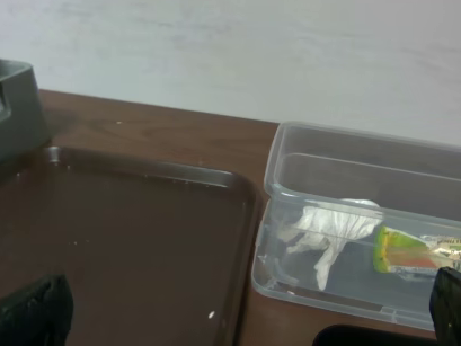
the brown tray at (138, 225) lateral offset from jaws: 10.7 cm left.
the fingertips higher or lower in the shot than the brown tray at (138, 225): Lower.
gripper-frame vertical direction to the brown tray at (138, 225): Down.
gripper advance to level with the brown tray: 23.6 cm.
